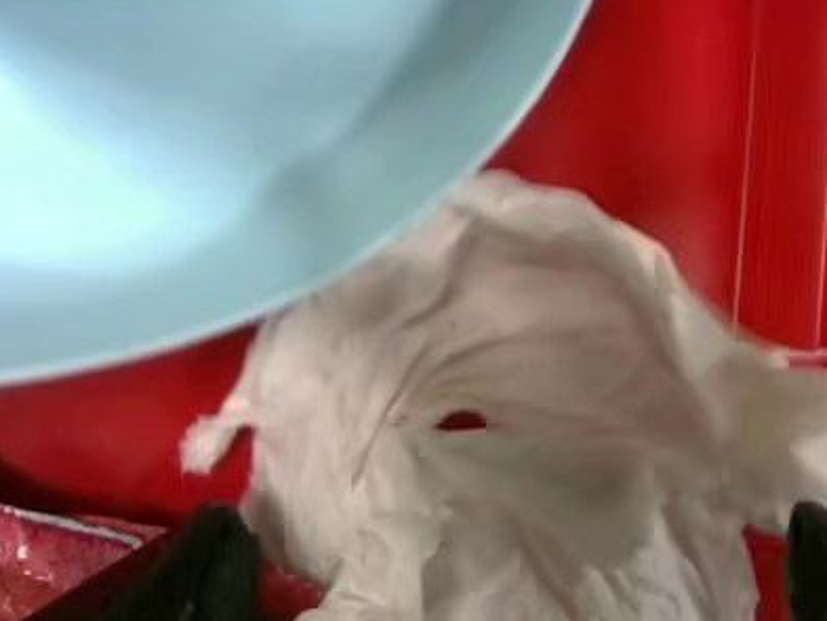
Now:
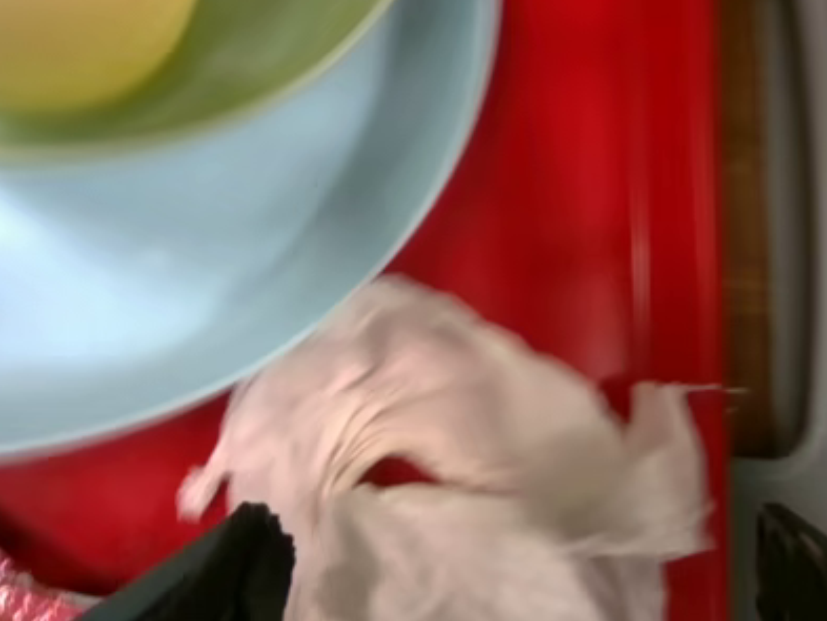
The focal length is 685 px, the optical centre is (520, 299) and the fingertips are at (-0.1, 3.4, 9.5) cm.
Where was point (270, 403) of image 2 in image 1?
[311, 336]
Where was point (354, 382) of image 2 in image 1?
[423, 317]
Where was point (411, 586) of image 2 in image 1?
[471, 560]
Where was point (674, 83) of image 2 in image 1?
out of view
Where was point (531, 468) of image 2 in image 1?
[649, 425]
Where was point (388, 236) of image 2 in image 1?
[483, 127]
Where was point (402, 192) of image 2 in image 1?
[506, 65]
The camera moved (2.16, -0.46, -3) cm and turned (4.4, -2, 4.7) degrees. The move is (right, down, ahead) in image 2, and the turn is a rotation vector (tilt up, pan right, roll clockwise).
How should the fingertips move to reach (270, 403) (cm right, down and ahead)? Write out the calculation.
In image 1: (311, 336)
Lens distortion: small
Without the rotation = (311, 336) rotated by (-4.4, 2, -4.7) degrees = (341, 404)
Shift in x = 341 − 270 = 71 px
Pixels from centre = 341 − 520 = -179 px
Depth = (focal length × move right − pixels from centre × move ahead) ÷ shift = (685 × 2.16 − (-179) × (-3)) ÷ 71 = (1479.6 − 537) ÷ 71 = 942.6 ÷ 71 = 13.3 cm
Right of the camera = (x − centre x) × depth ÷ focal length = (270 − 520) × 13.3 ÷ 685 = -4.9 cm
Down from the camera = (y − centre y) × depth ÷ focal length = (403 − 299) × 13.3 ÷ 685 = 2.0 cm
Offset = (right, down, depth) − fingertips = (-4.9, 2.0, 13.3) − (-0.1, 3.4, 9.5) = (-4.8, -1.4, 3.8) cm
Would closing now pinch that exact spot? no
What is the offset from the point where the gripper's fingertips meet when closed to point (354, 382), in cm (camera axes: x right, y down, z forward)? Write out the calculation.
In image 1: (423, 317)
Lens distortion: small
Without the rotation = (423, 317) rotated by (-4.4, 2, -4.7) degrees = (451, 377)
Shift in x = 451 − 354 = 97 px
Pixels from centre = 451 − 520 = -69 px
Depth = (focal length × move right − pixels from centre × move ahead) ÷ shift = (685 × 2.16 − (-69) × (-3)) ÷ 97 = (1479.6 − 207) ÷ 97 = 1272.6 ÷ 97 = 13.1 cm
Right of the camera = (x − centre x) × depth ÷ focal length = (354 − 520) × 13.1 ÷ 685 = -3.2 cm
Down from the camera = (y − centre y) × depth ÷ focal length = (382 − 299) × 13.1 ÷ 685 = 1.6 cm
Offset = (right, down, depth) − fingertips = (-3.2, 1.6, 13.1) − (-0.1, 3.4, 9.5) = (-3.1, -1.8, 3.6) cm
Would closing now pinch that exact spot? no
